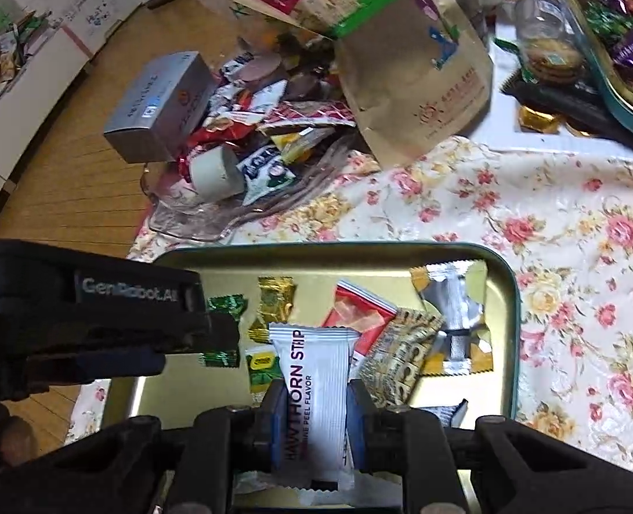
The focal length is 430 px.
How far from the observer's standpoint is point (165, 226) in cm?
38.0

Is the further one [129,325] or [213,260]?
[213,260]

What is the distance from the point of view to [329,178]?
1.131 feet

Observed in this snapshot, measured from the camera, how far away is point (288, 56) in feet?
1.42

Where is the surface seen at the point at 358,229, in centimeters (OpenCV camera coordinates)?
(3.2, -2.1, 32.3)

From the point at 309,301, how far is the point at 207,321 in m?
0.19

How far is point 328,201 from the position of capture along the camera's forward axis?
1.066ft

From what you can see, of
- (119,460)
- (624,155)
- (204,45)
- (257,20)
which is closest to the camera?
(119,460)

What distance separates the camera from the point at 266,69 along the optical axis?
41.7 centimetres

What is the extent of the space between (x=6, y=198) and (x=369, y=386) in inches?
70.27

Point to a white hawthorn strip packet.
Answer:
(317, 368)

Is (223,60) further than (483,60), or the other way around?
(223,60)

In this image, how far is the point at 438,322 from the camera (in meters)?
0.25

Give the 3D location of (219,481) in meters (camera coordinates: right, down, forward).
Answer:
(-0.016, 0.036, 0.063)

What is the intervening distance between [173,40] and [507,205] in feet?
5.37

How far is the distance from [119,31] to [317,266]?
2.27m

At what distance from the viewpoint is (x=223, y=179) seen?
1.180 ft

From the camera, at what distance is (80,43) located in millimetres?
1630
